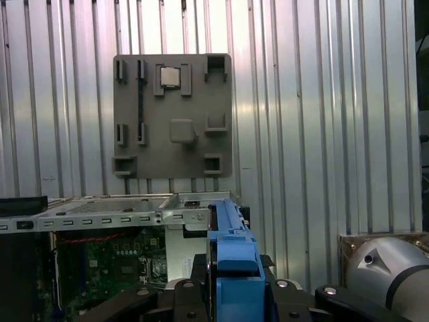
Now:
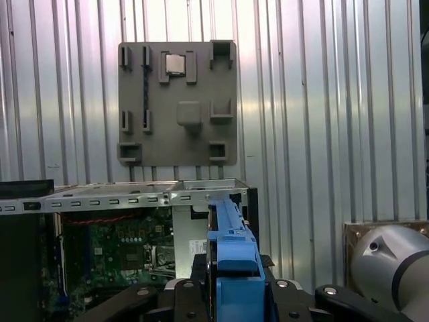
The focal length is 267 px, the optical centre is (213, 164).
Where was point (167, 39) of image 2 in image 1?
[162, 51]
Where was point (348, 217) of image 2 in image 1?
[343, 228]
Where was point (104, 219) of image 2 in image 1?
[97, 238]
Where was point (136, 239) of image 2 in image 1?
[131, 252]
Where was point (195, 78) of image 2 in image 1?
[190, 90]
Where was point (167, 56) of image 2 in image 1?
[162, 69]
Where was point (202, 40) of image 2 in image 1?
[197, 52]
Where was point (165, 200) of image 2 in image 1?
[158, 219]
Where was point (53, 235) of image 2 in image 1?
[48, 248]
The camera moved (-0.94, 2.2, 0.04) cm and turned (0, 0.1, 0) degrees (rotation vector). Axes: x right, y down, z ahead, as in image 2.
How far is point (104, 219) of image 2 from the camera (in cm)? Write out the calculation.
Match in image 1: (97, 238)
Lens distortion: small
Without the rotation = (97, 238) rotated by (0, -0.1, 0) degrees = (96, 238)
Disparity in y = 238 - 219 = 19 px
Pixels from centre = 238 - 164 = 74 px
Depth = (focal length × move down - pixels from centre × move ahead) / disparity = (267 × 2.2 - 74 × 0.04) / 19 = (587.4 - 2.96) / 19 = 584.44 / 19 = 30.8 cm
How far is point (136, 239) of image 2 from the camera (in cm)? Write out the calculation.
Match in image 1: (131, 252)
Lens distortion: small
Without the rotation = (131, 252) rotated by (0, -0.1, 0) degrees = (130, 252)
Disparity in y = 252 - 239 = 13 px
Pixels from centre = 252 - 164 = 88 px
Depth = (focal length × move down - pixels from centre × move ahead) / disparity = (267 × 2.2 - 88 × 0.04) / 13 = (587.4 - 3.52) / 13 = 583.88 / 13 = 44.9 cm
